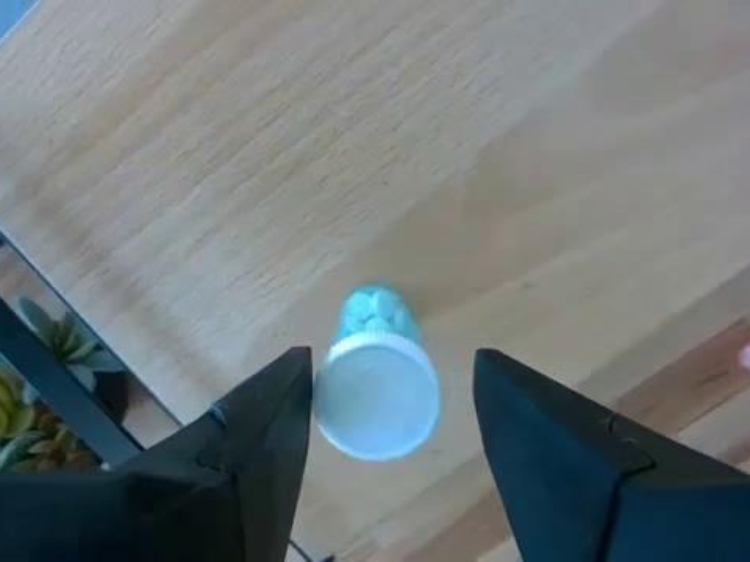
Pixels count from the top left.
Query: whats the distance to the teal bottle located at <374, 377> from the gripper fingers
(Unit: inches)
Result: 0.5
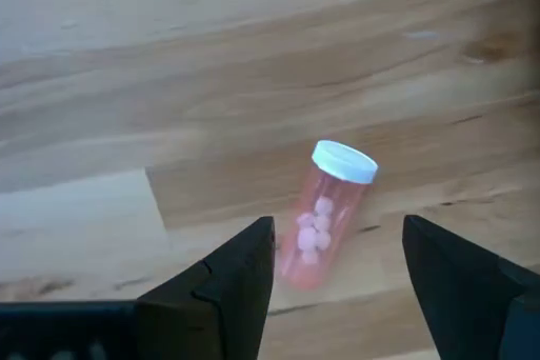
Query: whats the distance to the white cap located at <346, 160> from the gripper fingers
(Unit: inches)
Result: 2.0
